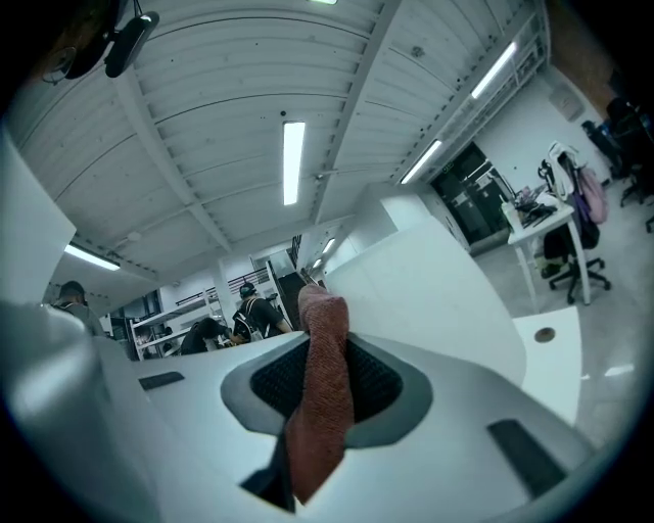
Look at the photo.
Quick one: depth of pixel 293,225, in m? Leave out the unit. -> 3.54
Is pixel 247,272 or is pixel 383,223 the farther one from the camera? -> pixel 247,272
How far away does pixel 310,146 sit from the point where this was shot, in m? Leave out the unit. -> 1.83
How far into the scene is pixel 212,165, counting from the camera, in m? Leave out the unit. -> 1.41
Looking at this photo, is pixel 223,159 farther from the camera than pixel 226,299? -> no
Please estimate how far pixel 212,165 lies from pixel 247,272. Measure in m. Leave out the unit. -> 4.27
